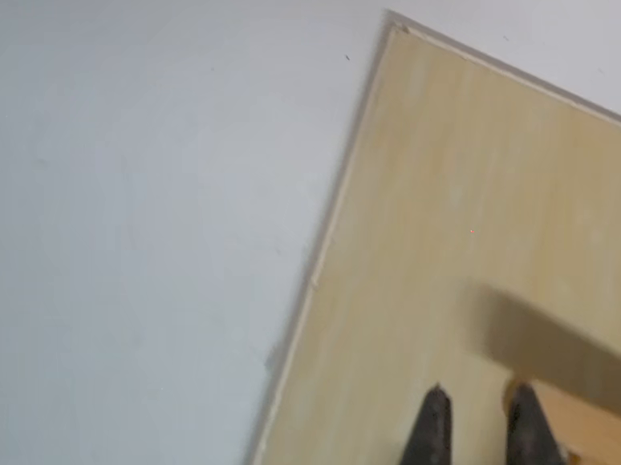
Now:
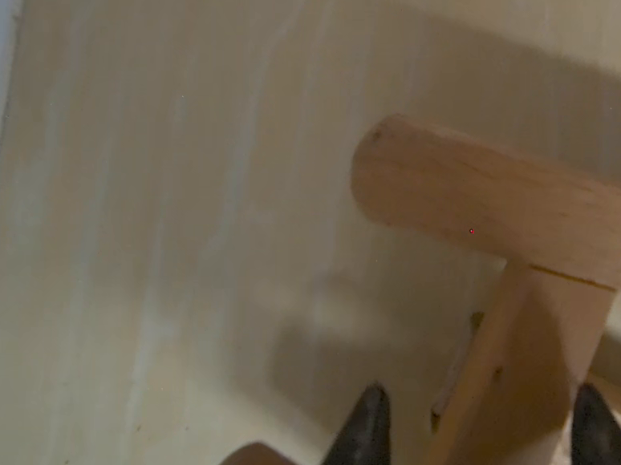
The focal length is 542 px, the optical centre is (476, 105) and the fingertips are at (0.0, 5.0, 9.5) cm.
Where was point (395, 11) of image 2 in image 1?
[504, 301]
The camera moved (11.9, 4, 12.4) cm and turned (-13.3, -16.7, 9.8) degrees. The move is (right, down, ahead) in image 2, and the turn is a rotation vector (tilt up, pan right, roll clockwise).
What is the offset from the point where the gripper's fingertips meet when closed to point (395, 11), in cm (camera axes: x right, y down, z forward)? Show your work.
In image 1: (504, 301)
Lens distortion: small
Corrected for the turn = (504, 301) rotated by (13.3, 16.7, -9.8) degrees = (687, 154)
Disparity in x = 687 − 395 = 292 px
Pixels from centre = 687 − 476 = 211 px
Depth = (focal length × move right − pixels from centre × move ahead) ÷ disparity = (542 × 11.9 − 211 × 12.4) ÷ 292 = (6449.8 − 2616.4) ÷ 292 = 3833.4 ÷ 292 = 13.1 cm
Right of the camera ≈ -2.0 cm
Down from the camera ≈ -2.1 cm
Offset = (right, down, depth) − fingertips = (-2.0, -2.1, 13.1) − (0.0, 5.0, 9.5) = (-2.0, -7.1, 3.6) cm
Between the fingers? no
